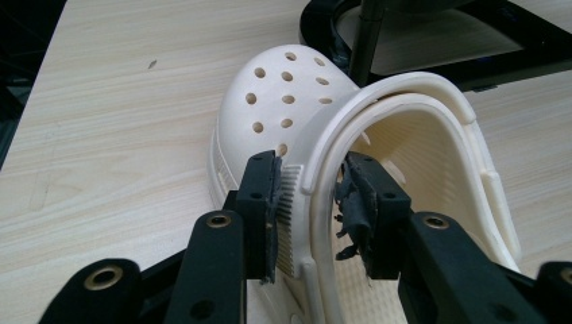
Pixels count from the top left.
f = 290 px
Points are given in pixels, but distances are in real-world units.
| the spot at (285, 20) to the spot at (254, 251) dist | 342 mm. |
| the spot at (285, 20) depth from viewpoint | 358 mm. |
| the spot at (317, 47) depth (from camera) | 293 mm. |
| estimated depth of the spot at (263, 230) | 77 mm. |
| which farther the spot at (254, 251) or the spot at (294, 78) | The spot at (294, 78). |
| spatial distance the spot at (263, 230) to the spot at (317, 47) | 256 mm. |
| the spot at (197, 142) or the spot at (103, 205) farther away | The spot at (197, 142). |
